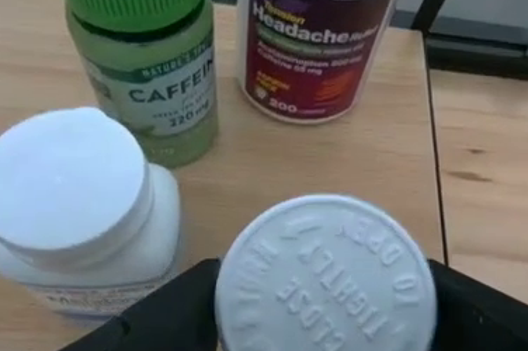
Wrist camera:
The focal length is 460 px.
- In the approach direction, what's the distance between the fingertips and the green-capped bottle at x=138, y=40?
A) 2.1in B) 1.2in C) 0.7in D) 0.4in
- A
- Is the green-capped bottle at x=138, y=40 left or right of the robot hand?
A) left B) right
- A
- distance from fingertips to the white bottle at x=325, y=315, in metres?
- 0.020m.
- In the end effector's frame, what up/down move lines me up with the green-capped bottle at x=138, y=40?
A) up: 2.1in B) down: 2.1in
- A
